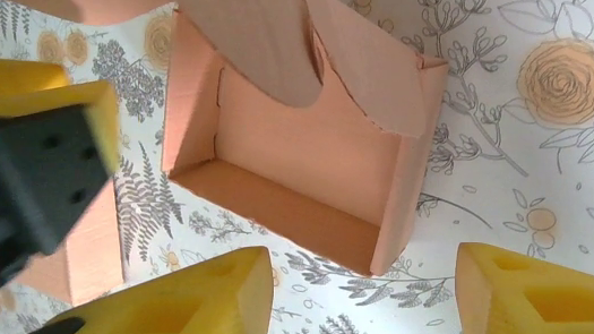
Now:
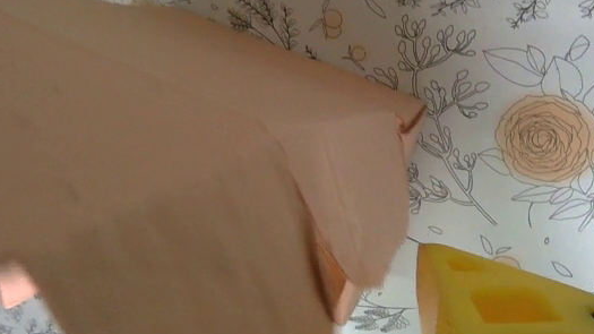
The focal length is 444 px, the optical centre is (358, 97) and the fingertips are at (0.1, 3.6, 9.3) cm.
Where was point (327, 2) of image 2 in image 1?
out of view
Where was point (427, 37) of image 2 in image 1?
[446, 3]
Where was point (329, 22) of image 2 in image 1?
[360, 1]
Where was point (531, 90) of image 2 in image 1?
[545, 36]
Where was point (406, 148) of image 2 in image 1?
[427, 84]
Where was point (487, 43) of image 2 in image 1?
[500, 0]
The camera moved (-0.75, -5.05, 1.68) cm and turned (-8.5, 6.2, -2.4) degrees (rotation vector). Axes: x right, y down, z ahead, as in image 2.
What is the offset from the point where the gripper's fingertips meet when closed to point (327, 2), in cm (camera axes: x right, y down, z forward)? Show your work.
In image 1: out of view, so can't triangulate
Depth ≈ 20.7 cm
Right of the camera = (x - centre x) * depth / focal length = (327 - 358) * 20.7 / 444 = -1.4 cm
Down from the camera = (y - centre y) * depth / focal length = (2 - 97) * 20.7 / 444 = -4.4 cm
Offset = (right, down, depth) - fingertips = (-1.4, -4.4, 20.7) - (0.1, 3.6, 9.3) = (-1.5, -8.0, 11.4) cm
Between the fingers? no
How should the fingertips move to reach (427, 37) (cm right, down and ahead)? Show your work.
In image 1: (446, 3)
Lens distortion: small
Without the rotation = (446, 3) rotated by (8.5, -6.2, 2.4) degrees = (405, -64)
Parallax in y = -64 - 37 = -101 px
Pixels from centre = -64 - 97 = -161 px
Depth = (focal length * move down - pixels from centre * move ahead) / parallax = (444 * (-5.05) - (-161) * 1.68) / (-101) = (-2242.2 - (-270.48)) / (-101) = -1971.72 / (-101) = 19.5 cm
Right of the camera = (x - centre x) * depth / focal length = (427 - 358) * 19.5 / 444 = 3.0 cm
Down from the camera = (y - centre y) * depth / focal length = (37 - 97) * 19.5 / 444 = -2.6 cm
Offset = (right, down, depth) - fingertips = (3.0, -2.6, 19.5) - (0.1, 3.6, 9.3) = (2.9, -6.2, 10.2) cm
Between the fingers? no
